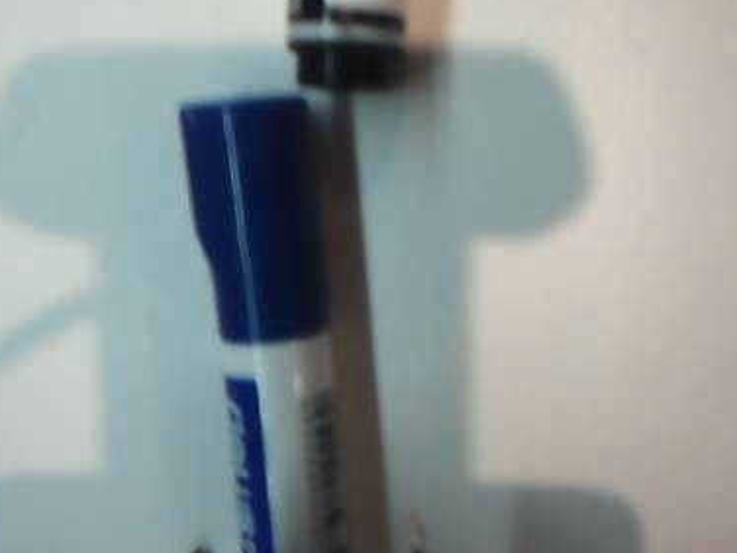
How far are point [275, 336] and point [418, 140] from each other, in cm? Leave out the unit.
3.3
Judge whether the blue marker located at [269, 404] lies more than 7 cm away from the camera. Answer yes or no.
Yes
Where along the depth axis is point [628, 512], counting from the camera, in cm? Leave out the unit.
12.7
Which is at a greater distance from the camera, point [108, 510] or point [275, 336]?
point [108, 510]
In three-dimensional space, how far apart are the blue marker located at [269, 404] and point [108, 510], in cm? Leave out the unit.
3.7
